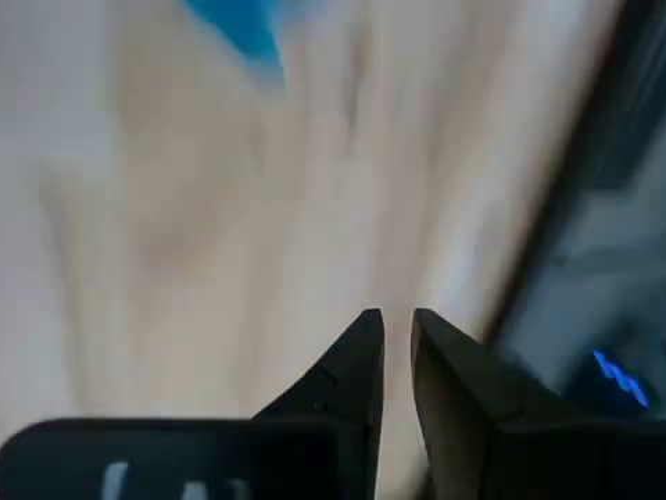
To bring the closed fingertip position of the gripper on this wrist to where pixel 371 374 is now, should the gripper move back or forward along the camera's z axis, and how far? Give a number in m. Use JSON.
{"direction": "back", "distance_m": 0.036}

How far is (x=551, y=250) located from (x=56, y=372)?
276 mm

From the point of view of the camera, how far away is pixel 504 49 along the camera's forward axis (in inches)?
7.99

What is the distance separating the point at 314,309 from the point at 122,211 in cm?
10.0

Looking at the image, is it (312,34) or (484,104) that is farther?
(484,104)

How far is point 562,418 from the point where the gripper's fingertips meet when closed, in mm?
53

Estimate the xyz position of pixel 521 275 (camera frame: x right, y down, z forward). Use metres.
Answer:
(0.128, 0.017, 0.300)

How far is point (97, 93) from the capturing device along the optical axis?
5.20 inches

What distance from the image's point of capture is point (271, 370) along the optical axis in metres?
0.227

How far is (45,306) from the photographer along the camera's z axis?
0.154 meters

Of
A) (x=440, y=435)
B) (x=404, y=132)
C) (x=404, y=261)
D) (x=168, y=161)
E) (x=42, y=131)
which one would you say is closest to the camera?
(x=440, y=435)

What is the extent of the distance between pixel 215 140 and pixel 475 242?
0.167 meters

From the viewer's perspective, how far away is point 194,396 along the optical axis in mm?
209

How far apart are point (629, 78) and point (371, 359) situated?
25.0 centimetres

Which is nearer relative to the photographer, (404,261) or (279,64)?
(279,64)

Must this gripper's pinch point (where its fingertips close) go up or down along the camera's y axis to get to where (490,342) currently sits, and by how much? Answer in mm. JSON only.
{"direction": "down", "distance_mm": 47}

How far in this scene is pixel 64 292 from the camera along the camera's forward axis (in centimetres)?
15.5

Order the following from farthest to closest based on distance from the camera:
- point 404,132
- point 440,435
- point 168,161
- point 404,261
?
point 404,261, point 404,132, point 168,161, point 440,435

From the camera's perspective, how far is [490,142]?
22.8cm

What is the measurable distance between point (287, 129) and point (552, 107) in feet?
0.519

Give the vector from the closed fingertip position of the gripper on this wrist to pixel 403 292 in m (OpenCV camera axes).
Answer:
(0.023, 0.005, 0.142)

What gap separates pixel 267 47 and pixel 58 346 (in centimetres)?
12.6

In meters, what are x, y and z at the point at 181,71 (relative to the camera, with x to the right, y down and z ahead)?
(-0.046, -0.055, 0.140)

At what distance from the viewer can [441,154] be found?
0.215 m

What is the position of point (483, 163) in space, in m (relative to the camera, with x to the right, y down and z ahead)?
(0.079, -0.045, 0.234)

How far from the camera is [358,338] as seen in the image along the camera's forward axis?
0.087 m

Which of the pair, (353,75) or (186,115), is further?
(353,75)
